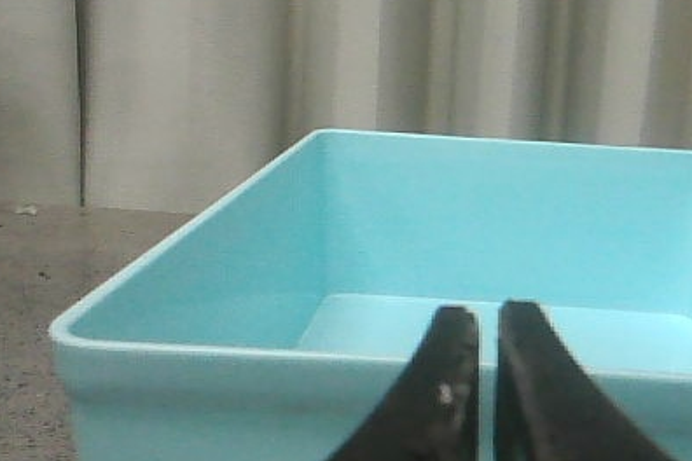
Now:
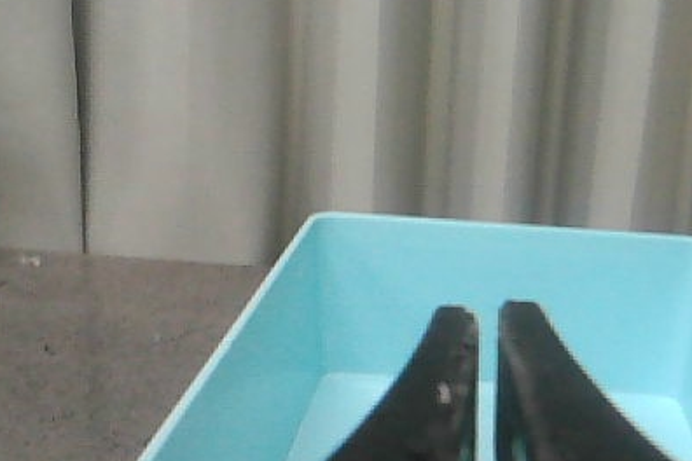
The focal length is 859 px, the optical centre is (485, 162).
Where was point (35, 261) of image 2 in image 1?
[32, 209]
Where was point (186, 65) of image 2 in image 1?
[188, 10]
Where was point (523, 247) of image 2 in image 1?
[530, 158]
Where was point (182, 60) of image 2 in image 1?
[184, 5]
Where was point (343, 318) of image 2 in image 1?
[347, 235]
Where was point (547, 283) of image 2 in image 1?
[555, 197]
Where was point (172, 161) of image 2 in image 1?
[172, 109]
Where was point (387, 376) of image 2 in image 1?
[391, 296]
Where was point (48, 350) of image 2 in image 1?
[44, 276]
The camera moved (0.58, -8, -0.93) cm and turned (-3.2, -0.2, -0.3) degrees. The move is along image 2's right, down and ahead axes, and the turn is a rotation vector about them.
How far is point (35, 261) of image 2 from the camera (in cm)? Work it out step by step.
Same point in image 1: (32, 209)
Lens distortion: small
Without the rotation = (32, 209) rotated by (3.2, 0.2, 0.3) degrees = (36, 159)
Shift in y = 159 − 261 = -102 px
Pixels from centre = 159 − 162 = -3 px
Depth = (focal length × move down − pixels from centre × move ahead) ÷ shift = (859 × (-8) − (-3) × (-0.93)) ÷ (-102) = (-6872 − 2.79) ÷ (-102) = -6874.79 ÷ (-102) = 67.4 cm
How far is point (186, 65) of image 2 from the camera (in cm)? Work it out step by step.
Same point in image 1: (188, 10)
Lens distortion: small
Without the rotation = (188, 10) rotated by (3.2, 0.2, 0.3) degrees = (189, -41)
Shift in y = -41 − 65 = -106 px
Pixels from centre = -41 − 162 = -203 px
Depth = (focal length × move down − pixels from centre × move ahead) ÷ shift = (859 × (-8) − (-203) × (-0.93)) ÷ (-106) = (-6872 − 188.79) ÷ (-106) = -7060.79 ÷ (-106) = 66.6 cm
